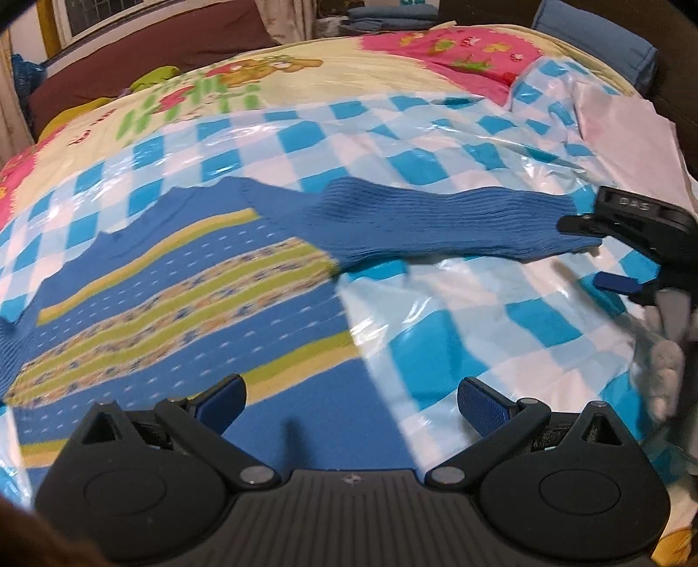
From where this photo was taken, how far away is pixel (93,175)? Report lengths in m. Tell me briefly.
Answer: The estimated depth of pixel (93,175) from the camera is 0.355 meters.
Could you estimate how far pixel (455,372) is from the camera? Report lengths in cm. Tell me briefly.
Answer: The range from the camera to pixel (455,372) is 18.6 centimeters.
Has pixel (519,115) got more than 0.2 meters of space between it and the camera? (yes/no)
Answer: Yes.
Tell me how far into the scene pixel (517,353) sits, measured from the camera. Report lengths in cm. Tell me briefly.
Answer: The distance between the lens and pixel (517,353) is 19.2 centimeters.
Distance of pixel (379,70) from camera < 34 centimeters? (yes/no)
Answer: No.
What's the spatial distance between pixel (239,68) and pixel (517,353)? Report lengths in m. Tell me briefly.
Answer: The segment joining pixel (239,68) and pixel (517,353) has a length of 0.935 meters.
